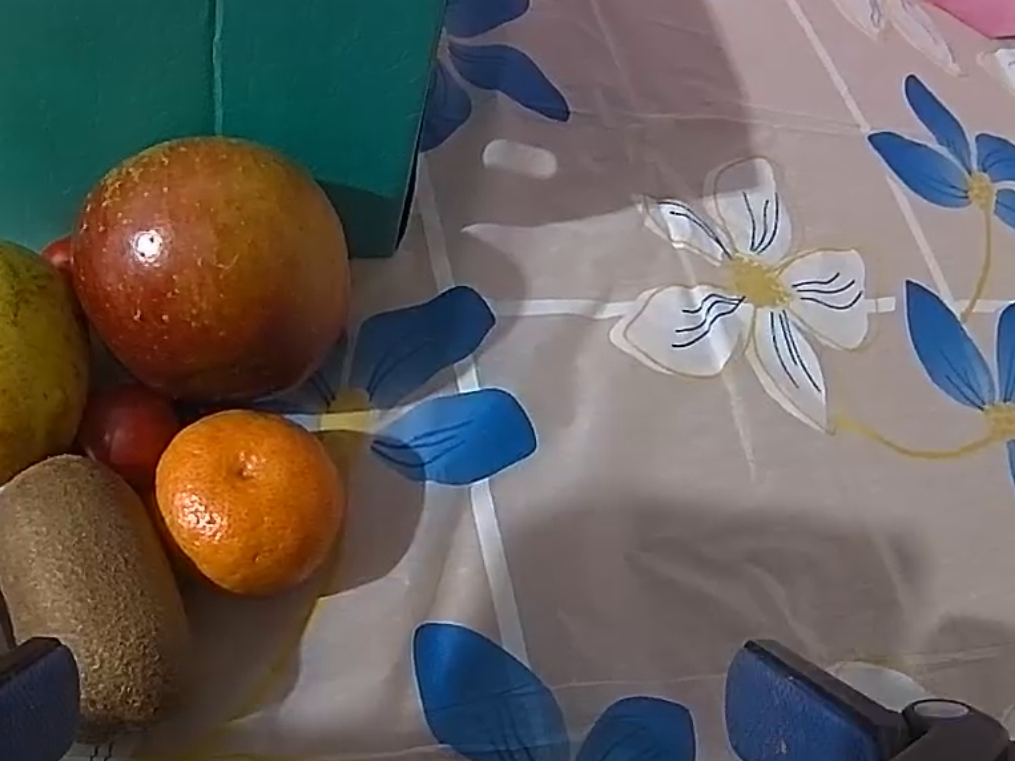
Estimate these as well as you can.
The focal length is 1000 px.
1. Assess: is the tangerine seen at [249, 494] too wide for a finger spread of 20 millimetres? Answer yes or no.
Yes
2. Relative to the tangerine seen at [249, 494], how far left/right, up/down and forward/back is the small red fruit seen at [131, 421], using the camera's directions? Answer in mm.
32 millimetres left, 16 millimetres up, 17 millimetres forward
